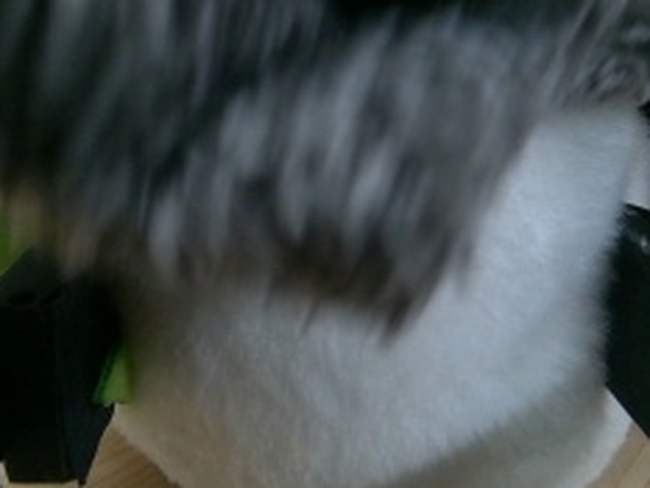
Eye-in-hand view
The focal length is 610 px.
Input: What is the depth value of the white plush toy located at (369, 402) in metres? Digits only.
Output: 0.087
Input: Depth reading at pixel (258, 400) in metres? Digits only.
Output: 0.087
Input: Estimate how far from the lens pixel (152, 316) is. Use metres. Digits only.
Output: 0.079
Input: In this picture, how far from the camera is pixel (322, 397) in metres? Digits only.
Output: 0.086
